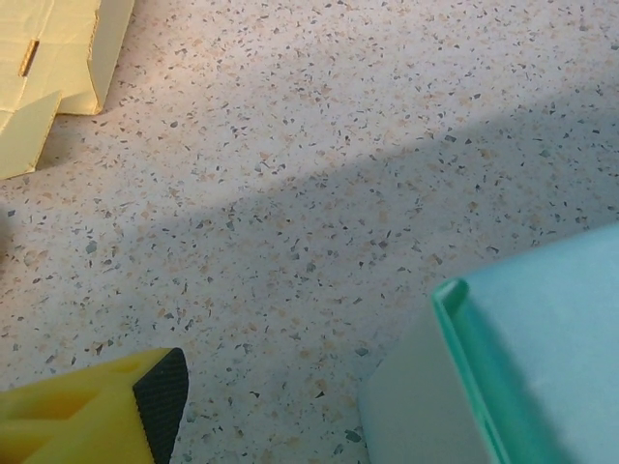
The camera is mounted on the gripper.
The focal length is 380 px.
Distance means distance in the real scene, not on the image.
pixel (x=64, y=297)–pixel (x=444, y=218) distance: 15 cm.
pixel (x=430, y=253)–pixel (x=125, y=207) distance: 12 cm.
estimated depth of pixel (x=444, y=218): 15 cm.
